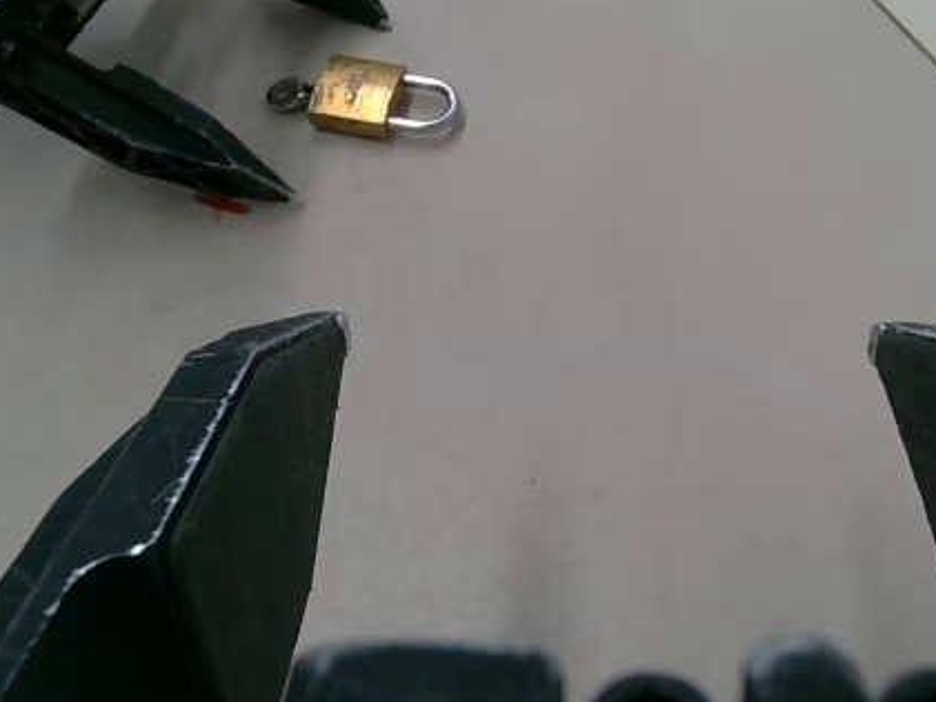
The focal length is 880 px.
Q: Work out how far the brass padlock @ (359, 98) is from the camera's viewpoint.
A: 0.250 m
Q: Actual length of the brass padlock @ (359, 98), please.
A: 0.056 m
